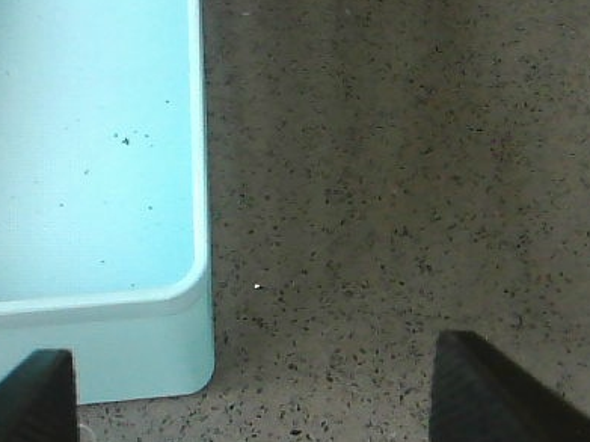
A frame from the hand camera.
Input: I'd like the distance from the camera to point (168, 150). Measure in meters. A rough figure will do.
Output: 0.39 m
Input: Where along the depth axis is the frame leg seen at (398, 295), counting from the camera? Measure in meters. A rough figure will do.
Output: can't see any frame leg
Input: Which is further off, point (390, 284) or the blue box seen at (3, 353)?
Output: point (390, 284)
